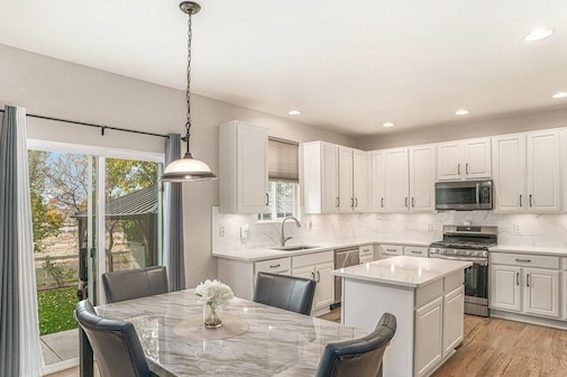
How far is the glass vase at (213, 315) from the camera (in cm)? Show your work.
Opposite edges: (211, 302), (211, 328)
True span ≈ 13.9 cm
Apparent span = 328 - 302 = 26 px
Focal length ≈ 370 px
Depth = focal length * true span / apparent span = 370 * 13.9 / 26 = 197.8 cm
